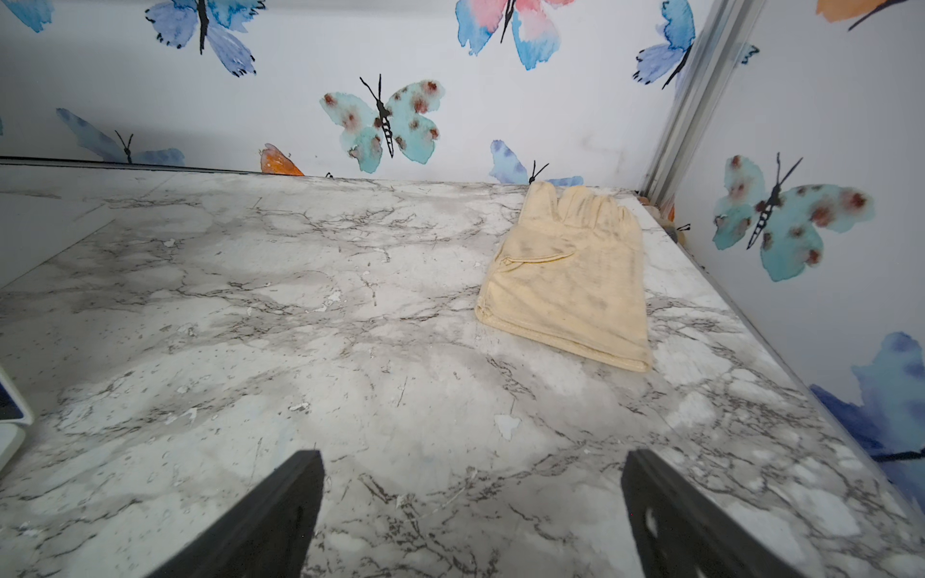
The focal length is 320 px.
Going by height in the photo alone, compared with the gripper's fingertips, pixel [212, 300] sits higher.
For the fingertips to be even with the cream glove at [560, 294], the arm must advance 18.0 centimeters.
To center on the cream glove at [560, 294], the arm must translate right.
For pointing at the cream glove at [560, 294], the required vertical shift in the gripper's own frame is down.
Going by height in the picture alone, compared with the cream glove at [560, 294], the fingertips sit lower.
